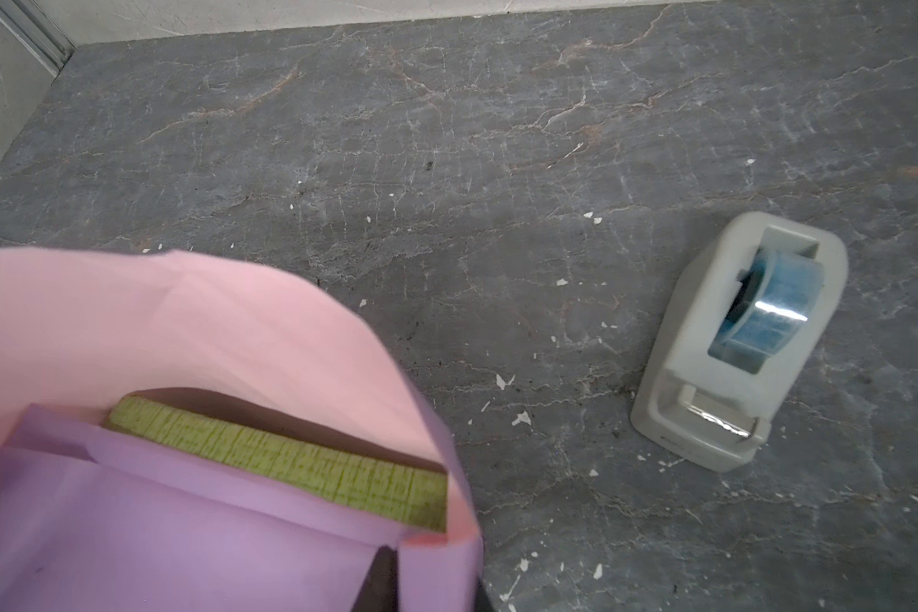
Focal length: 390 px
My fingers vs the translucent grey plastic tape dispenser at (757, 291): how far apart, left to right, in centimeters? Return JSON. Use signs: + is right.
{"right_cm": 15.3}

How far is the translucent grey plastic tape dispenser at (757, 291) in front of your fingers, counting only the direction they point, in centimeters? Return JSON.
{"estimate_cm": 10.4}

